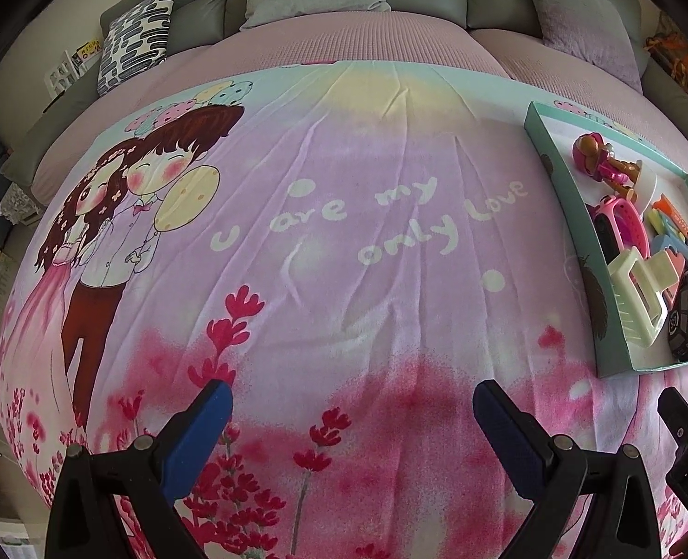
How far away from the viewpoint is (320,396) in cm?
12.1

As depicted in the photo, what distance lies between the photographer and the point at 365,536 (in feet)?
0.278

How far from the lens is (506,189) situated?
166 millimetres

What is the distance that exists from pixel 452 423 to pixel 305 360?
2.93 inches

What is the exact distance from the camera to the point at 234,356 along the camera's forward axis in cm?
13.4

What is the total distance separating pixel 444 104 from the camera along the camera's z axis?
8.57 inches

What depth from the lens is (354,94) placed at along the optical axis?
0.234 meters

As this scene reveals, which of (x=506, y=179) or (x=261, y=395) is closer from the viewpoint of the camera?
(x=261, y=395)

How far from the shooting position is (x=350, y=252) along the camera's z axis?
15.6 cm

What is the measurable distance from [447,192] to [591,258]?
101mm

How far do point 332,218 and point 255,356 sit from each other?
0.090 meters

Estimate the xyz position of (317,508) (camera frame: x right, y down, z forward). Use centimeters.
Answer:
(-1.3, 9.9, 9.4)

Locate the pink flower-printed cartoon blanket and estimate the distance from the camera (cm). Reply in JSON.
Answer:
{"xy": [333, 240], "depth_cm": 16.1}

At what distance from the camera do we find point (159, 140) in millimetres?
243

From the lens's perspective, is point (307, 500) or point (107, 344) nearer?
point (307, 500)

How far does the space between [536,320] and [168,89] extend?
0.640 m

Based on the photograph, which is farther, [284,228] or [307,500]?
[284,228]

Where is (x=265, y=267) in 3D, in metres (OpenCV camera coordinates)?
(-0.044, -0.007, 0.156)
